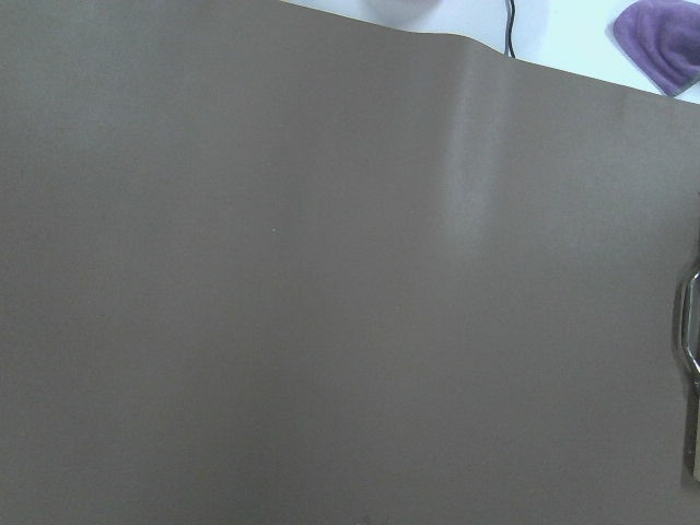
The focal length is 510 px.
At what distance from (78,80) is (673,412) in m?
0.56

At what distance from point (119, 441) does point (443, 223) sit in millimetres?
297

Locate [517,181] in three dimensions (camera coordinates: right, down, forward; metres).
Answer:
(0.140, -0.071, 0.426)

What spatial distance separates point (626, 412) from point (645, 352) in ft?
0.16

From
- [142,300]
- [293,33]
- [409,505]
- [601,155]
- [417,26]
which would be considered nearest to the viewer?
[409,505]

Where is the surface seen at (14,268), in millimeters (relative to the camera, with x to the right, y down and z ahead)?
(-267, 2, 404)

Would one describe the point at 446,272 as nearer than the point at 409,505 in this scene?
No

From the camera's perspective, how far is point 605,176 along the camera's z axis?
1.403 feet

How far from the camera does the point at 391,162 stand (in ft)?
1.41

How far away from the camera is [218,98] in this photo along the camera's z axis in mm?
445

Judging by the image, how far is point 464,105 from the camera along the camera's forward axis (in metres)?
0.45

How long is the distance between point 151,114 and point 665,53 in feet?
1.78

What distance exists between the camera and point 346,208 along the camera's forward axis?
16.50 inches

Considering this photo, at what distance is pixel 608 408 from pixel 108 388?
373mm

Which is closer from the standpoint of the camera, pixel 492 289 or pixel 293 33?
pixel 492 289

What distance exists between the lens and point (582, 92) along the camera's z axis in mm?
449

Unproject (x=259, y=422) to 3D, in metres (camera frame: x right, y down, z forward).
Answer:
(-0.067, 0.116, 0.374)

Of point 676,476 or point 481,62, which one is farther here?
point 481,62

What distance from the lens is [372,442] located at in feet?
1.22

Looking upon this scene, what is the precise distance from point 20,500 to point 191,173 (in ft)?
0.90

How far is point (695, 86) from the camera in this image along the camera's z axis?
0.57 meters

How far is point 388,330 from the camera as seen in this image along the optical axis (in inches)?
15.45

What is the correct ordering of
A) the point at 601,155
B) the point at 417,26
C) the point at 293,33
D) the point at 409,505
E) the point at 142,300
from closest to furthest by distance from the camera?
the point at 409,505
the point at 142,300
the point at 601,155
the point at 293,33
the point at 417,26
